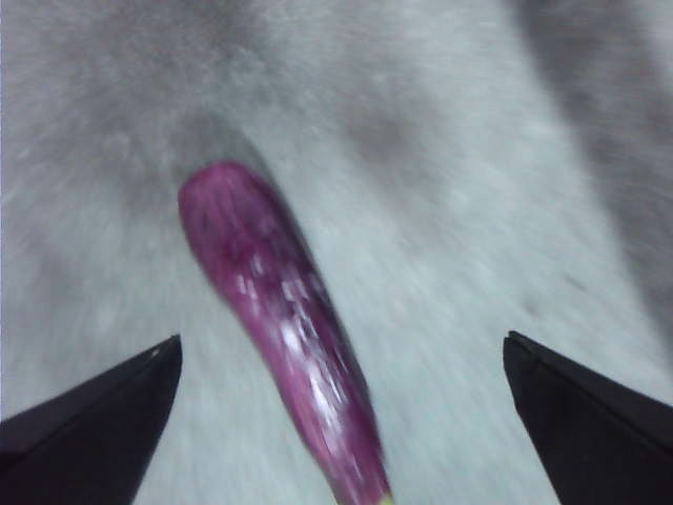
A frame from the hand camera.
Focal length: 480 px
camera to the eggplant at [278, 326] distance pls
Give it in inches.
7 in or so.
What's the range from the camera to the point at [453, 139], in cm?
Close to 22 cm.
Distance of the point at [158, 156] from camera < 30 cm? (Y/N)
Y
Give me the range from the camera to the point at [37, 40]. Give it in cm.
19 cm from the camera.
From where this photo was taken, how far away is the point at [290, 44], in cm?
The depth is 21 cm.
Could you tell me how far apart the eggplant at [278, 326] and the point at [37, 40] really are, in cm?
That's roughly 15 cm.
